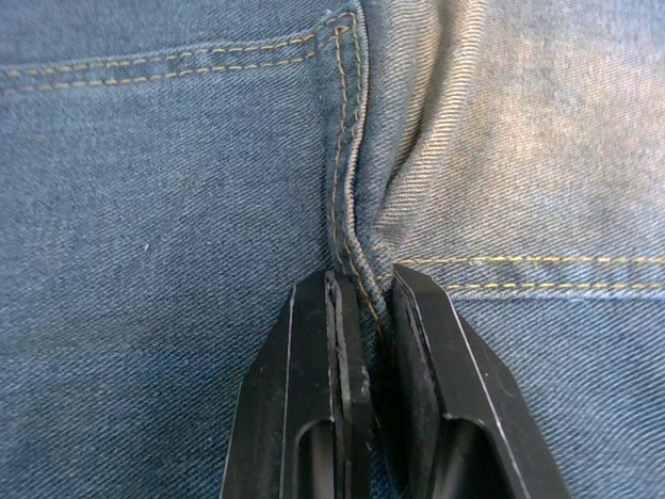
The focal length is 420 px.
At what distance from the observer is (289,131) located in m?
0.108

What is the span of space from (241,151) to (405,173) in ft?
0.137

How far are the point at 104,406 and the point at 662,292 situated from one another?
12.4 cm

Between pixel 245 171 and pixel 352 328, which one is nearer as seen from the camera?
pixel 352 328

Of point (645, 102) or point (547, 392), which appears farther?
point (645, 102)

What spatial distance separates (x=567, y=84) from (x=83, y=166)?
0.437 feet

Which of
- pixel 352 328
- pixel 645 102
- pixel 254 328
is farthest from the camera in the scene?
pixel 645 102

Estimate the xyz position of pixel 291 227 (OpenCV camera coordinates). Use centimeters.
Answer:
(-1.0, -0.5, 10.0)

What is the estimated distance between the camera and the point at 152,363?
8.7cm

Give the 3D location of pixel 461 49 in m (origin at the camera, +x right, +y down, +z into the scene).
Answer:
(0.033, -0.052, 0.106)

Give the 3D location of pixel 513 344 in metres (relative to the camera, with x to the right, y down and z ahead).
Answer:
(0.040, 0.021, 0.092)

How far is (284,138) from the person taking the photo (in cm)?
10.7

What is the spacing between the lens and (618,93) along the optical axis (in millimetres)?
117

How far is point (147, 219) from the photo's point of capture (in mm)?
99

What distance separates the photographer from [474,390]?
0.061m

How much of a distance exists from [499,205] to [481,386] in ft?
0.177

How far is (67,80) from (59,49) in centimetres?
1.3

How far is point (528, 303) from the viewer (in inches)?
3.74

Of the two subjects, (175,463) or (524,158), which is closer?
(175,463)

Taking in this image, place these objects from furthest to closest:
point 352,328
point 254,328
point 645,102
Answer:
point 645,102, point 254,328, point 352,328

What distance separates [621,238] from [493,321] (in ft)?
0.128

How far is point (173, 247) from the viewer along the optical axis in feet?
0.318

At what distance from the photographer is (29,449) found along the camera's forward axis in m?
0.080
